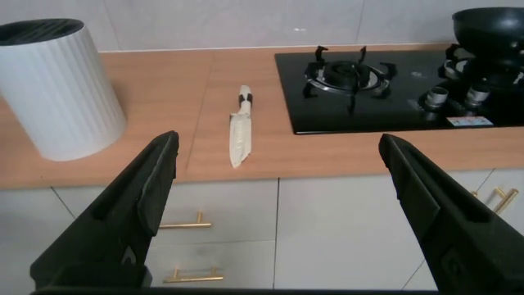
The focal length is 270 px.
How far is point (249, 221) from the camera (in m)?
0.552
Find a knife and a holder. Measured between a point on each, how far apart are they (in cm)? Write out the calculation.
Knife: at (238, 137), depth ≈ 48.2 cm
Holder: at (60, 86), depth ≈ 38.6 cm
Difference in the image plane ≈ 26.4 cm
Depth difference = 48.2 - 38.6 = 9.6 cm
Straight-line distance = sqrt(difference in the image plane^2 + depth difference^2) = sqrt(26.4^2 + 9.6^2) = 28.1 cm
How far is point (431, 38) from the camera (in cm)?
89.5
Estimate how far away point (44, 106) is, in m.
0.387
